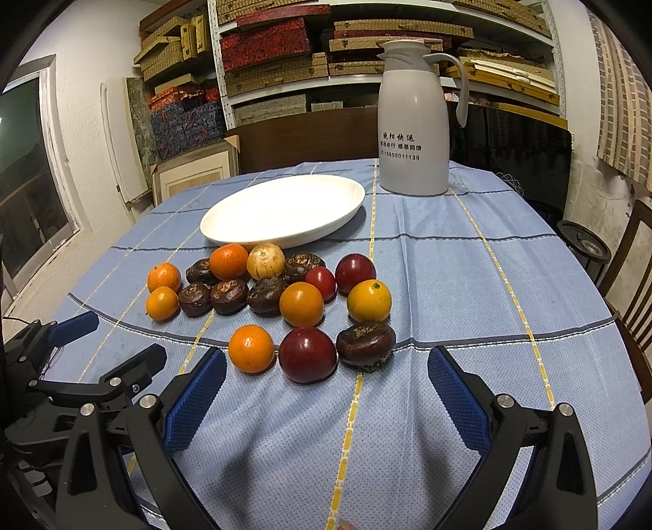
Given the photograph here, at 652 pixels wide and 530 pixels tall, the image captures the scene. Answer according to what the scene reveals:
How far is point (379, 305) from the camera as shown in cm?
19.1

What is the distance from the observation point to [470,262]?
25.6 cm

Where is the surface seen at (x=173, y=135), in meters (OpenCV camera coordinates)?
(-0.976, -0.901, 1.177)

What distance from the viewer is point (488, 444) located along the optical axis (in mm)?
52

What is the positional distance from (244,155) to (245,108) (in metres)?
0.28

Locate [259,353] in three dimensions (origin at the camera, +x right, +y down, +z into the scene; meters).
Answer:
(-0.049, 0.054, 0.170)

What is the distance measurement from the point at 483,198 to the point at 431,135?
148mm

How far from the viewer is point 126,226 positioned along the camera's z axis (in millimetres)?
1120

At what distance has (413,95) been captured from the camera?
314 millimetres

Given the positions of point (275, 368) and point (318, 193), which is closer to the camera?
point (275, 368)

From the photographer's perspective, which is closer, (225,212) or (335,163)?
(225,212)

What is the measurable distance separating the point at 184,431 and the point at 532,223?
0.46 metres

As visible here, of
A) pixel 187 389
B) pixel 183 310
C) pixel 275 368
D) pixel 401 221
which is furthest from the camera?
pixel 401 221

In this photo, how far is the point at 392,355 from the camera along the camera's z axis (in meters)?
0.18

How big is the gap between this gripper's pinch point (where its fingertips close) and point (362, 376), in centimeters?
5.9

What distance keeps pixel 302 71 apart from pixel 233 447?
133.6 cm

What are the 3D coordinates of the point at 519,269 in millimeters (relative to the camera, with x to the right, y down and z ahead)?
(224, -10, 230)

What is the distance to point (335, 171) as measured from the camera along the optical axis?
57.2cm

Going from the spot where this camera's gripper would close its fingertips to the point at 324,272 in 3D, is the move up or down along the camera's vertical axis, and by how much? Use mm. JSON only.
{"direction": "up", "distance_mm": 41}

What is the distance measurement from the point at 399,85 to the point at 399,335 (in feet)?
1.29

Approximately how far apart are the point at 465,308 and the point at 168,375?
280 millimetres

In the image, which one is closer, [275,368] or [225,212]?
[275,368]

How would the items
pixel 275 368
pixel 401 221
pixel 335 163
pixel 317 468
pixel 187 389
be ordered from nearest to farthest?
pixel 187 389, pixel 317 468, pixel 275 368, pixel 401 221, pixel 335 163

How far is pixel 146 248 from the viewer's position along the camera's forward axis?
39.5 cm

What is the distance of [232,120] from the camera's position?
3.568ft

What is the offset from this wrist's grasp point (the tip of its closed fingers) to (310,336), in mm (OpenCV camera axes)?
(-13, 3, 37)

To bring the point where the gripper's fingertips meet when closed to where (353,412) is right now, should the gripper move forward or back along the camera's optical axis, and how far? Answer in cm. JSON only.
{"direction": "forward", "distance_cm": 2.0}
